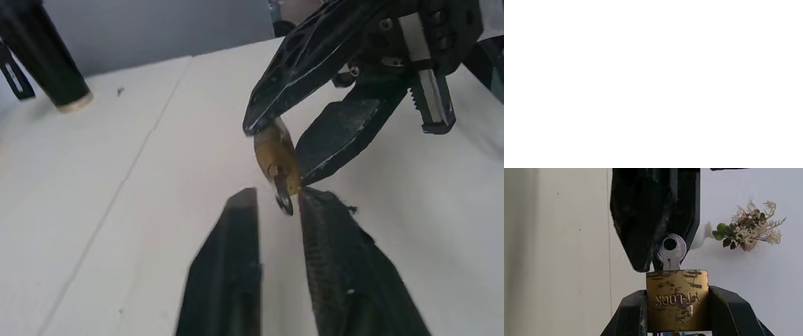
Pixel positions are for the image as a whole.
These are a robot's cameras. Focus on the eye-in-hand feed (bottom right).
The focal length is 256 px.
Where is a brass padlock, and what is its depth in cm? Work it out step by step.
Location: (678, 300)
Edges: (677, 270), (678, 331)
Span in pixels = sqrt((678 - 677)^2 + (331 - 270)^2) = 61 px
True span ≈ 2.3 cm
Distance from the camera = focal length * true span / span in pixels = 256 * 2.3 / 61 = 9.7 cm
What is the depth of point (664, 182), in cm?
9.5
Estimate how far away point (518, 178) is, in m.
0.218
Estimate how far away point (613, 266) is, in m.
0.372
